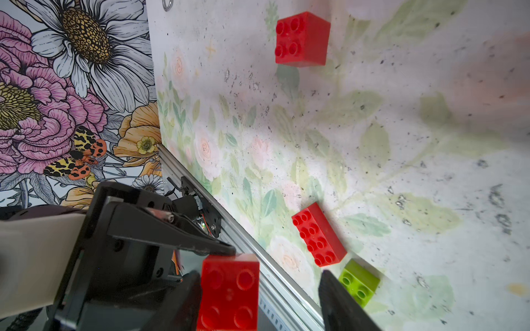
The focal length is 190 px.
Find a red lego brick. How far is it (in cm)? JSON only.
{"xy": [302, 31], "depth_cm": 15.4}
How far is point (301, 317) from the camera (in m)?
0.295
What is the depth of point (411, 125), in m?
0.145
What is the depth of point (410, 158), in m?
0.150
